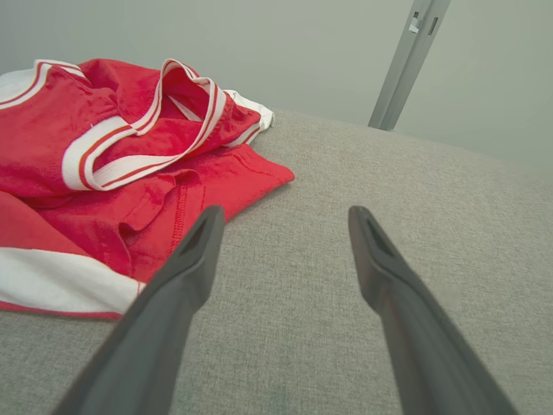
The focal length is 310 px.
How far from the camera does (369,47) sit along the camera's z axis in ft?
2.179

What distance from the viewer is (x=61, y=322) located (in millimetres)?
170

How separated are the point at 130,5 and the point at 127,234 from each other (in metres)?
0.677

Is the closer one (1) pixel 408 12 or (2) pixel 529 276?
(2) pixel 529 276

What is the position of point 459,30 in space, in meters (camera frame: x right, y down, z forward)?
(0.384, -0.372, 0.633)

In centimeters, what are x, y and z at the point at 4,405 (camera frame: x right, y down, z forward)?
(-12.8, 9.4, 14.2)

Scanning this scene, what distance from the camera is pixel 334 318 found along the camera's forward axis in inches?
7.85

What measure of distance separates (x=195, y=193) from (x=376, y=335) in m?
0.159

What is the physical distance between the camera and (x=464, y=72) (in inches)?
26.95

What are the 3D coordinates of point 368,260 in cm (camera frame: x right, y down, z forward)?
(2.4, 1.4, 8.3)

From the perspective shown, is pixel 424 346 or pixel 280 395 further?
pixel 280 395

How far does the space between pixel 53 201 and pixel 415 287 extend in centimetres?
22.3

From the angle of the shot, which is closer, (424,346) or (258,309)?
(424,346)

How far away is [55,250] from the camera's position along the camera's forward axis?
0.541ft

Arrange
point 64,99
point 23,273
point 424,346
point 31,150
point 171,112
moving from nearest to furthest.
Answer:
point 424,346 → point 23,273 → point 31,150 → point 64,99 → point 171,112

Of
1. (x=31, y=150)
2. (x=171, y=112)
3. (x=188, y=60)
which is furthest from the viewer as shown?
(x=188, y=60)

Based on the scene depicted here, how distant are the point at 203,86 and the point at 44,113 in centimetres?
12.0

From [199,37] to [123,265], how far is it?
648mm

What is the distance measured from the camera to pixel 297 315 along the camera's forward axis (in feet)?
0.645

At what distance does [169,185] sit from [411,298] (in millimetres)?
190

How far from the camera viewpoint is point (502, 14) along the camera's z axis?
605mm

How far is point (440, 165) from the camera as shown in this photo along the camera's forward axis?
0.380 metres

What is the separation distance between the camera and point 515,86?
689 mm
